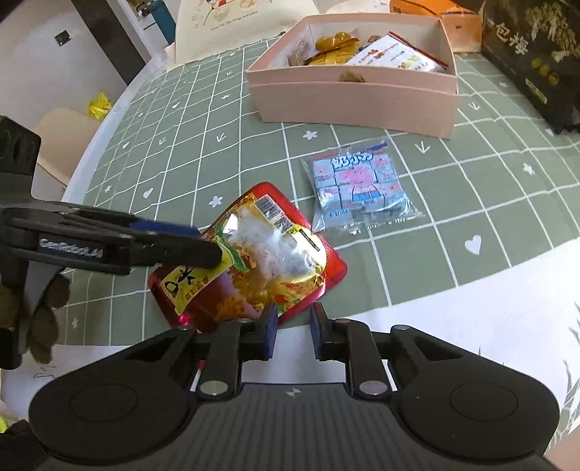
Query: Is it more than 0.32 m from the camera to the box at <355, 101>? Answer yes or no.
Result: no
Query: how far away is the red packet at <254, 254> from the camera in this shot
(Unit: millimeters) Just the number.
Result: 160
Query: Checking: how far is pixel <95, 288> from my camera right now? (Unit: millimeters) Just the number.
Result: 230
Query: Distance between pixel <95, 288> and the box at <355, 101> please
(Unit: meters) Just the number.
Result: 0.320
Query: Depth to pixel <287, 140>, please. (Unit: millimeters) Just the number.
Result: 252
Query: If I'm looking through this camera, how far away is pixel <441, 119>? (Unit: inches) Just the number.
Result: 7.5
